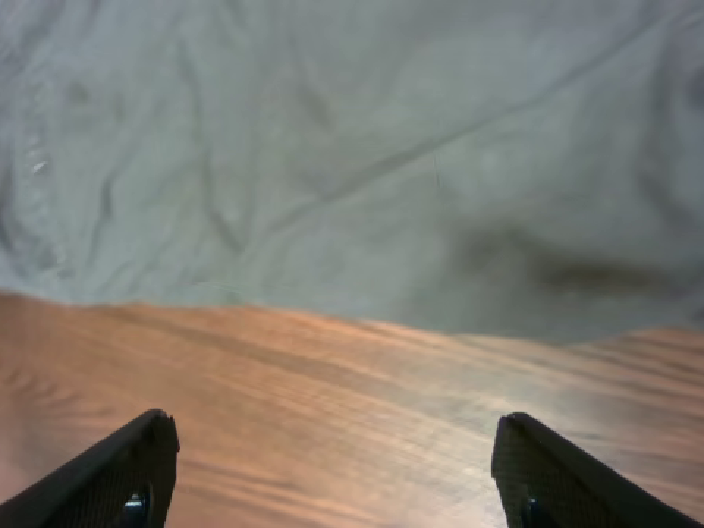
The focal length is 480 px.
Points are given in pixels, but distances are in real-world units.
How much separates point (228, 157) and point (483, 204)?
0.145 meters

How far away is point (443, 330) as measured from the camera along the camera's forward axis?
244 millimetres

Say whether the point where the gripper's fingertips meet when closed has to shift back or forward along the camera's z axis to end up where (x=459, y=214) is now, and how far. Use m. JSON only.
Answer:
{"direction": "forward", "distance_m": 0.135}

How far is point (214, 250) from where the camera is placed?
28.5 centimetres

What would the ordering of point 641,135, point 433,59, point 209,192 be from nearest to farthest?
1. point 641,135
2. point 433,59
3. point 209,192

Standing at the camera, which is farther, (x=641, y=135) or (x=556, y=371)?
(x=556, y=371)

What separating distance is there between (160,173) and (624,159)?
0.246m

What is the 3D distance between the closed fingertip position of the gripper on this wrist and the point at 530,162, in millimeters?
163

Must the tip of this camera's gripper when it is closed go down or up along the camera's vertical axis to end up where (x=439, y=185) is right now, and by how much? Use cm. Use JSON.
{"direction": "up", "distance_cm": 7.2}

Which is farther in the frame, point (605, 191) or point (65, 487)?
point (605, 191)

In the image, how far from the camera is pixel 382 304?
0.834ft

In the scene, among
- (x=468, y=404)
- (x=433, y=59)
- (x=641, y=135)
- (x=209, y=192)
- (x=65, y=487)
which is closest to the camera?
(x=65, y=487)

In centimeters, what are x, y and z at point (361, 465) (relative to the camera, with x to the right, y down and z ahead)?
(0.5, 12.0, 28.3)

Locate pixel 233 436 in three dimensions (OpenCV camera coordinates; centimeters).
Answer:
(-8.2, 12.0, 32.8)

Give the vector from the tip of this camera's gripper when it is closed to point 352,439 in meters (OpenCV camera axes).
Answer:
(0.004, 0.069, 0.188)

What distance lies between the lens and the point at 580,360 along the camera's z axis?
0.218 meters

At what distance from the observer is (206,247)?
0.941 feet

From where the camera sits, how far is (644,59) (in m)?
0.187

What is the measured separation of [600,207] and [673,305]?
0.161ft

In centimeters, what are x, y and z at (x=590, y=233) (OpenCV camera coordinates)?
(10.2, -1.3, 20.7)

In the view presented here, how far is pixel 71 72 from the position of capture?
0.315 m

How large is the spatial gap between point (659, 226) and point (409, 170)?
108 millimetres

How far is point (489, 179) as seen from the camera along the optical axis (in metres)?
0.221

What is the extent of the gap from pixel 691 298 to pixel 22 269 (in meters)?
0.394

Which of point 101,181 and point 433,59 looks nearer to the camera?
point 433,59

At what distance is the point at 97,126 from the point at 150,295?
117 millimetres

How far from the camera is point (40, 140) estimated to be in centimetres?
32.0
